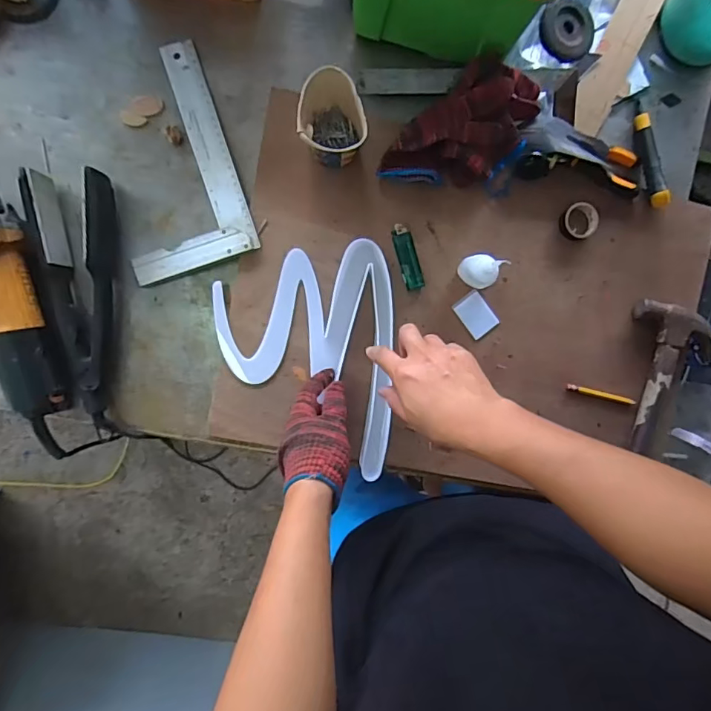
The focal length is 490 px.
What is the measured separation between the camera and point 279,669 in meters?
0.356

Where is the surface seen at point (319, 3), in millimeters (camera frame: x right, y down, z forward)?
(-42, -441, 637)

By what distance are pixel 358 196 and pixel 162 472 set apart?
1033mm

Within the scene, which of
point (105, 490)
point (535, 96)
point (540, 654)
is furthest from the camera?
point (105, 490)

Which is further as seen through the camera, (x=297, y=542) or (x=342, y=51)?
(x=342, y=51)

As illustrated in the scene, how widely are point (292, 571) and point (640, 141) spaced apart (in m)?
0.658

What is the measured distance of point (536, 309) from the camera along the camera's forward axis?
0.617 metres

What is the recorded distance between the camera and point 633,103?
622 mm

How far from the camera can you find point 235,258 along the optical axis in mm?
617

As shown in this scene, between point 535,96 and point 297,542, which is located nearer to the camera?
point 297,542

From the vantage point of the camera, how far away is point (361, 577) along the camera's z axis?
53.6 centimetres

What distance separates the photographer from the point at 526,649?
303 millimetres

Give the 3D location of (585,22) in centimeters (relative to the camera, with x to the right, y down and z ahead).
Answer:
(29.6, -42.3, 61.2)

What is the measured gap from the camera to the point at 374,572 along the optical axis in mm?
532

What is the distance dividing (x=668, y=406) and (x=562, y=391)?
0.143 m

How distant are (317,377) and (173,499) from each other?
957 millimetres

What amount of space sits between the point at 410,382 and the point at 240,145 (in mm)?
365

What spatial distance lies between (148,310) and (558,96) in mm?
571

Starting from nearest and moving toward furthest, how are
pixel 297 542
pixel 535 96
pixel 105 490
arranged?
pixel 297 542 < pixel 535 96 < pixel 105 490

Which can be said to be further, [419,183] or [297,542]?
[419,183]

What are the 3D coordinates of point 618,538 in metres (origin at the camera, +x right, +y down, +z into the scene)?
(0.197, 0.137, 0.344)

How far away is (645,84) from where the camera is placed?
2.032ft

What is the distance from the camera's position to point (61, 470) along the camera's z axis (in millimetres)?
1346
